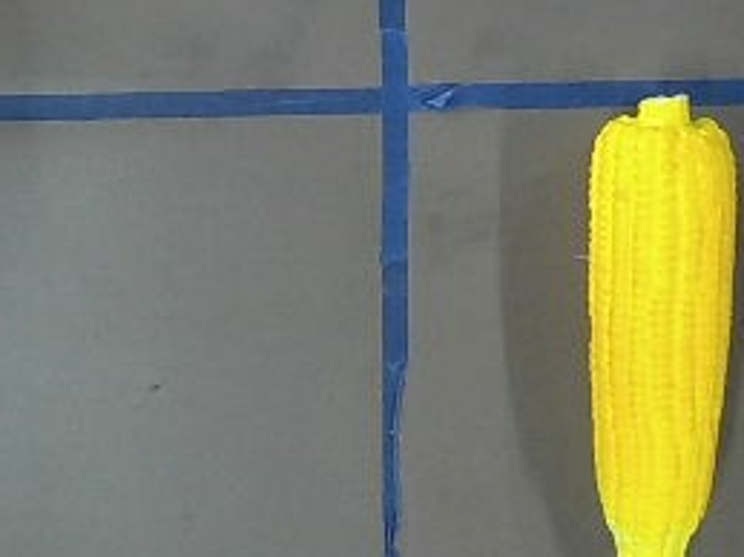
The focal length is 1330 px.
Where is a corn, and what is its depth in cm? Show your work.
Pixel: (662, 167)
Edge pixels: (590, 351), (728, 351)
Size in pixels = 728 - 590 = 138 px
Real size ≈ 4.8 cm
Distance = focal length * real size / size in pixels = 1330 * 4.8 / 138 = 46.3 cm
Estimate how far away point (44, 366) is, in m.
0.510
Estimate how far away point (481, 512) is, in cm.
51.2
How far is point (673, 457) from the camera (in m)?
0.470
